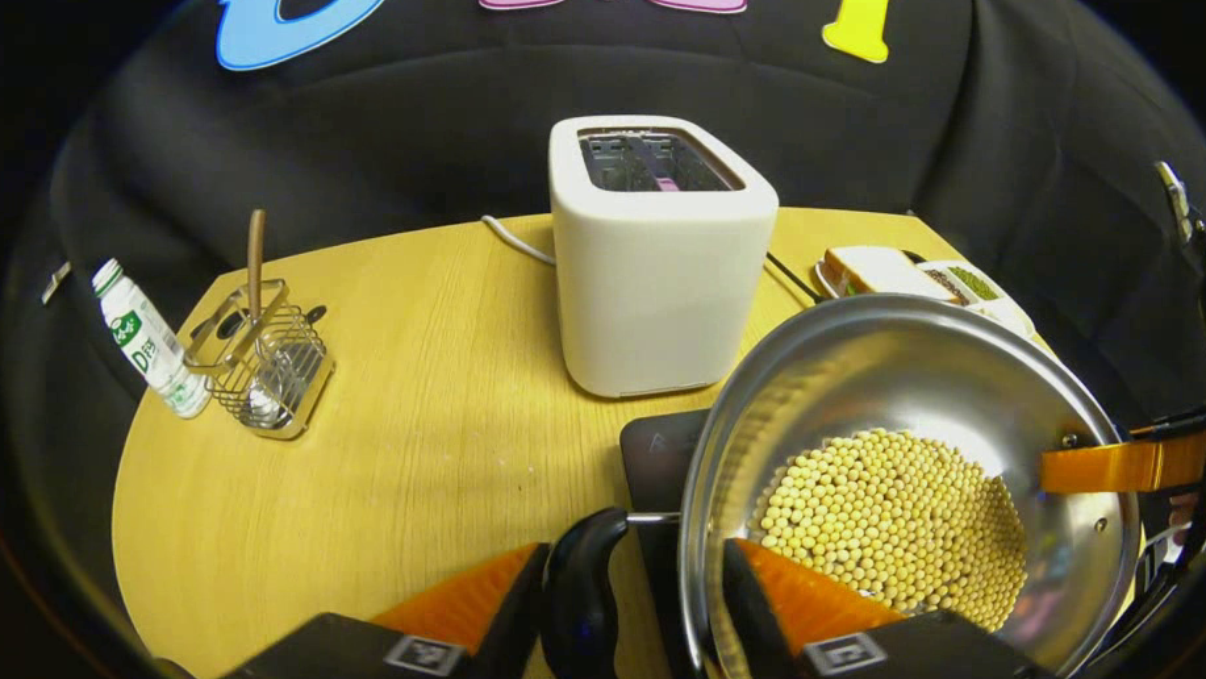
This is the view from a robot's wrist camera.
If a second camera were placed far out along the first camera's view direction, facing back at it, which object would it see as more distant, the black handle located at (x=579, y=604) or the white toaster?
The black handle.
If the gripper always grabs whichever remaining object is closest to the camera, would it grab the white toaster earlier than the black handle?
No.
